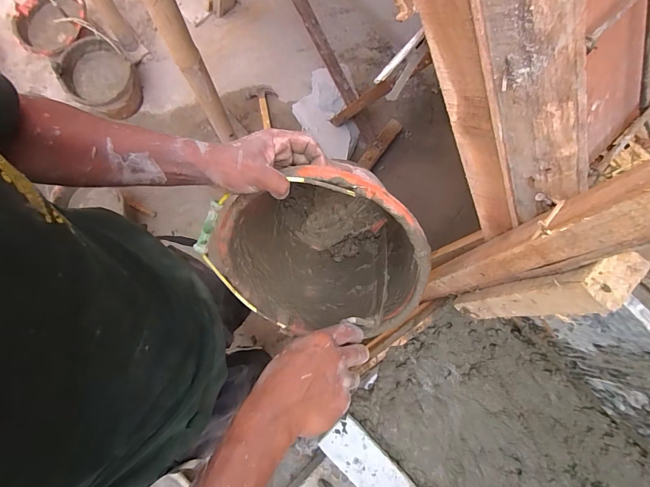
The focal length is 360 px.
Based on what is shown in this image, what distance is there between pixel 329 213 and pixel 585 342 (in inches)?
16.82

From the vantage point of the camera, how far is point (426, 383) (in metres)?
0.685

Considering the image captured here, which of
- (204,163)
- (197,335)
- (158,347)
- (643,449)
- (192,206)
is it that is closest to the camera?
(158,347)

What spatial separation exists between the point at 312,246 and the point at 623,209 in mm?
508

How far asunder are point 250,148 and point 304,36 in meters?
1.524

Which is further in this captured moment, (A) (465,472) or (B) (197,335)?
(A) (465,472)

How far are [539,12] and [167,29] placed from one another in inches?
32.82

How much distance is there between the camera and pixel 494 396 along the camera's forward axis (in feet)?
2.231

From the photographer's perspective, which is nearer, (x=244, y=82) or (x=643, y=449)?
(x=643, y=449)

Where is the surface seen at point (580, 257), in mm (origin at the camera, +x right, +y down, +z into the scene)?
(223, 12, 319)

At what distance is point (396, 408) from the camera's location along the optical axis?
669 millimetres

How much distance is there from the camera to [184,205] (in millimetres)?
1536

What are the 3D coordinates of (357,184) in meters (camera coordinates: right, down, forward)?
(0.037, -0.069, 0.423)

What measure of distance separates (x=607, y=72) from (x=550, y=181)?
17.1 centimetres

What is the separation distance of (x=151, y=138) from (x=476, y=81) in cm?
34.5

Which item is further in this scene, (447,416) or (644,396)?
(447,416)

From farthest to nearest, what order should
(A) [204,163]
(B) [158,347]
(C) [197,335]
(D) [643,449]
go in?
(D) [643,449] → (C) [197,335] → (A) [204,163] → (B) [158,347]

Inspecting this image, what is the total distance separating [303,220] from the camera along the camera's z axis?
2.192 feet

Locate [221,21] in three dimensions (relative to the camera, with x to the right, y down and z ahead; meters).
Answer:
(-0.498, -1.068, 1.731)

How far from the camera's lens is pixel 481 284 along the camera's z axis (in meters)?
0.517

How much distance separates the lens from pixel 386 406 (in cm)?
67.5

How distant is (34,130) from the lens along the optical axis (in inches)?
14.45

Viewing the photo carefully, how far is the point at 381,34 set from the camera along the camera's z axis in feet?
5.618
